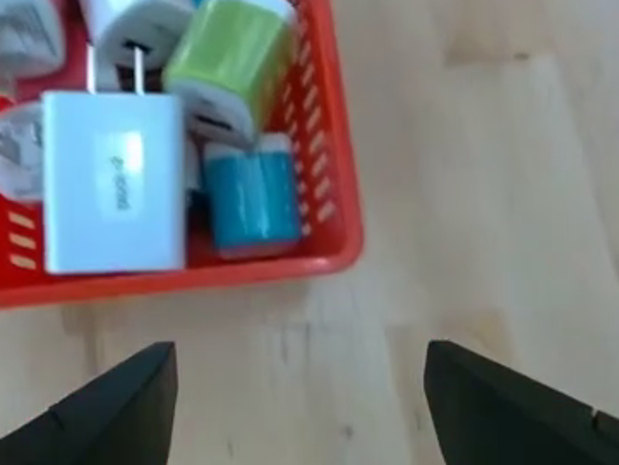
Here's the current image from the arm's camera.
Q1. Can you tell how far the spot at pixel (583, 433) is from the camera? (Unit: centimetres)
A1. Maybe 7.0 cm.

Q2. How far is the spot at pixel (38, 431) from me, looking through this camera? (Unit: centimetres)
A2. It's about 6.4 cm away.

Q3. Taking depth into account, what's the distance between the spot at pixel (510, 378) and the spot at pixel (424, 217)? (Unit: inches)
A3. The distance is about 4.6 in.

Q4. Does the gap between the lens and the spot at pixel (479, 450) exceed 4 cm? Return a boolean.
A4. true

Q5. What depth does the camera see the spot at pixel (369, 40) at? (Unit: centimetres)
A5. The spot at pixel (369, 40) sits about 21.3 cm away.

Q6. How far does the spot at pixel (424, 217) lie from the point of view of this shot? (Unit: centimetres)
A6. 20.1 cm.

